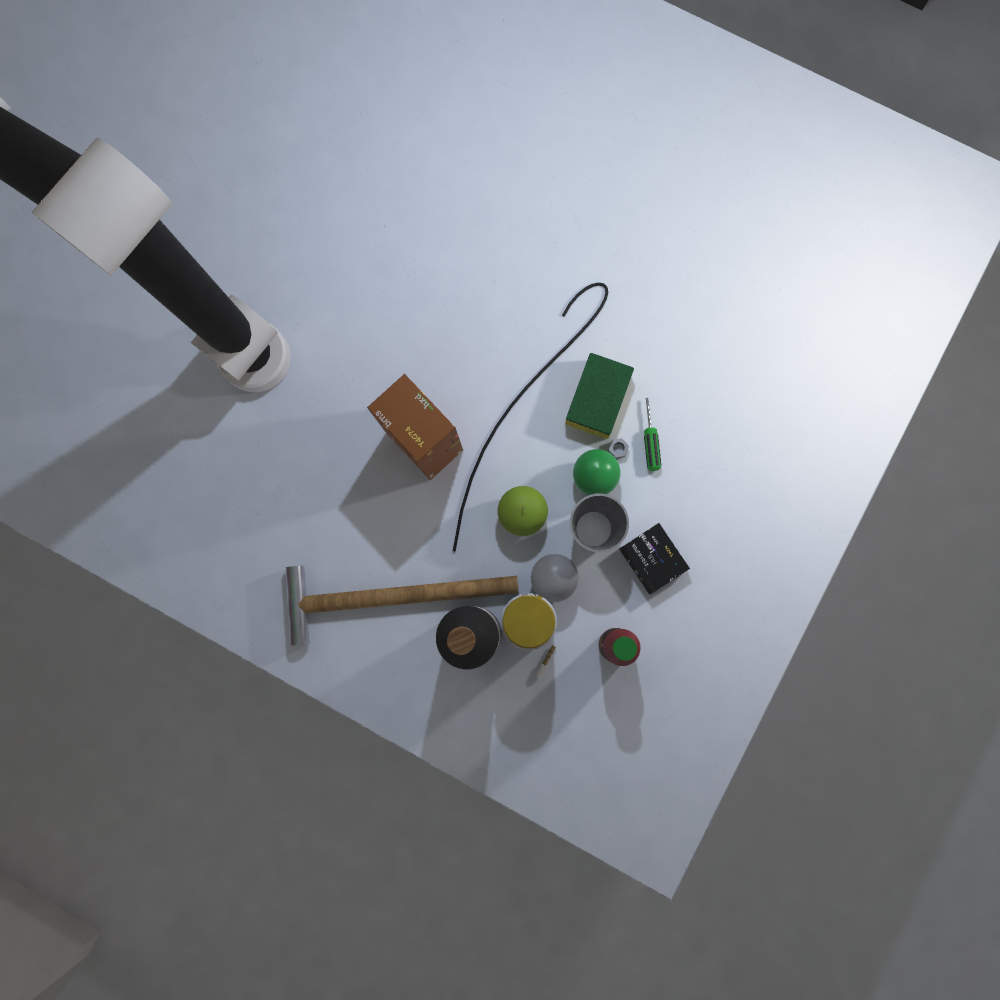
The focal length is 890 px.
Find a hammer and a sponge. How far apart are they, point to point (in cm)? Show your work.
Hammer: pixel (379, 597), depth ≈ 124.3 cm
Sponge: pixel (599, 395), depth ≈ 125.9 cm
Gap in the image plane ≈ 42.0 cm
Depth gap = 125.9 − 124.3 = 1.6 cm
Straight-line distance = √(gap in the image plane² + depth gap²) = √(42.0² + 1.6²) = 42.0 cm
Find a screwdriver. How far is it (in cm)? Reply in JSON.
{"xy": [651, 444], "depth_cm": 126.8}
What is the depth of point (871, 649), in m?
2.06
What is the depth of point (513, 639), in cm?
112.7
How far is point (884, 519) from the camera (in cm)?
209.9
